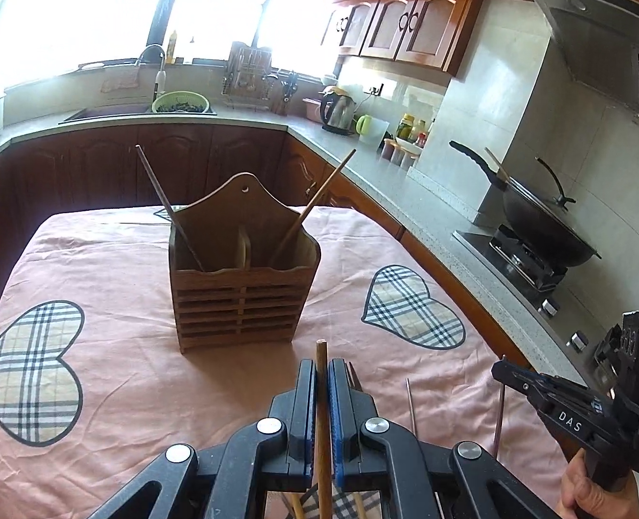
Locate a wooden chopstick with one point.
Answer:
(322, 426)

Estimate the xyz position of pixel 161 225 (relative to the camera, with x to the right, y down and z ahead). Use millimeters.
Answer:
(-266, -62, 472)

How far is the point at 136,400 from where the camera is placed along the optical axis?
221 millimetres

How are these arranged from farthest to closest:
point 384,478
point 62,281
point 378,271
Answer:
point 378,271, point 62,281, point 384,478

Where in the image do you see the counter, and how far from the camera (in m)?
[418, 190], 1.035 m

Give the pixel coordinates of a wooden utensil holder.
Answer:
(243, 277)

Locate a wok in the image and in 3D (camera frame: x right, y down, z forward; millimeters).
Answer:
(543, 226), at (534, -93, 593)

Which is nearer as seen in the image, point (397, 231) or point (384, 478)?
point (384, 478)

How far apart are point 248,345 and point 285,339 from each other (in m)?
0.043

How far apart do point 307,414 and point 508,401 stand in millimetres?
393

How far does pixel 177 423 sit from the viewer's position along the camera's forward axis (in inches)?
8.60

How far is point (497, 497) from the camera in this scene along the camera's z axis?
0.047 m

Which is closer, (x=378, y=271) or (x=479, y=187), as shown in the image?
(x=378, y=271)

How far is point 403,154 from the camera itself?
129.3cm

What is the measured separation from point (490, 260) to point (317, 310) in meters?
0.504

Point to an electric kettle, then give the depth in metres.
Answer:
[338,109], 1.497 metres

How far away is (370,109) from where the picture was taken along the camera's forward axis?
5.685ft

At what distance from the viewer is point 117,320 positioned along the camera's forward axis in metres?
0.288

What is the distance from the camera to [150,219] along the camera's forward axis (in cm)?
48.0

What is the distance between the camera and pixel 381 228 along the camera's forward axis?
27.88 inches

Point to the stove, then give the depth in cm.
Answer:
[524, 265], 71.2 cm

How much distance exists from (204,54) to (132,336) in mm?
1739

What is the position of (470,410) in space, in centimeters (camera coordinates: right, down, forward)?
(18.7, 18.0, 31.2)
